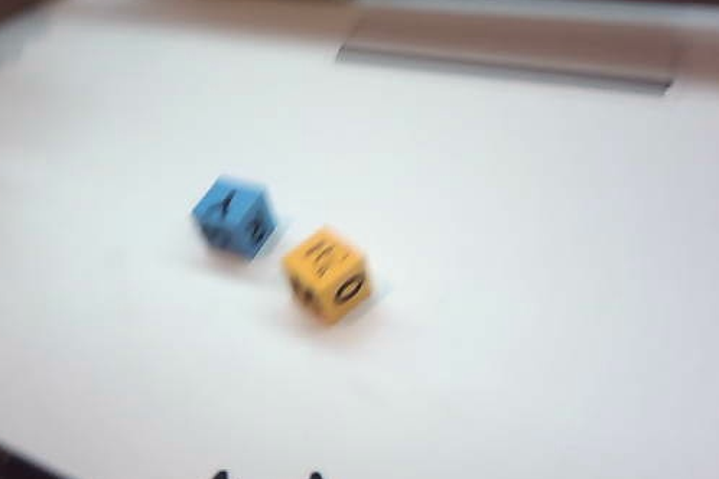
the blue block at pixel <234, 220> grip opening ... 6.9 cm
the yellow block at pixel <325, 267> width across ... 6.5 cm
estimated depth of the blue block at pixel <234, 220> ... 56.7 cm
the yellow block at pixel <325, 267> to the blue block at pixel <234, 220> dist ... 10.3 cm
